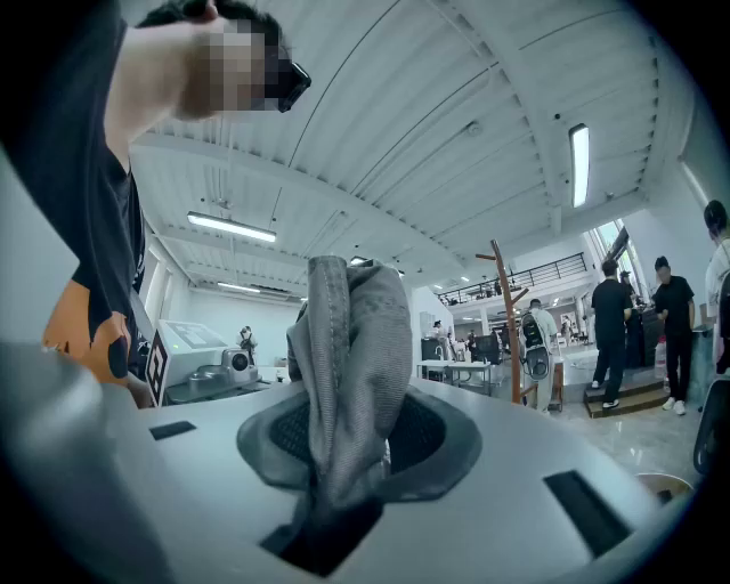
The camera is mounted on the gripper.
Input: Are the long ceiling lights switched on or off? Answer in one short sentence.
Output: The long ceiling lights are switched on.
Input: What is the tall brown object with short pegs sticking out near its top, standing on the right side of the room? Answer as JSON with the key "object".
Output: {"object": "coat rack"}
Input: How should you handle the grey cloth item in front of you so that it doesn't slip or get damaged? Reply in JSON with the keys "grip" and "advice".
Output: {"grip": "firm pinch on a thick fold of the fabric", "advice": "Gather enough material that it doesn't slip, lift it slowly, and keep the loose parts from snagging on anything."}
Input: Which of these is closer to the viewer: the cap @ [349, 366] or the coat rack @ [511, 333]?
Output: The closer one is the cap.
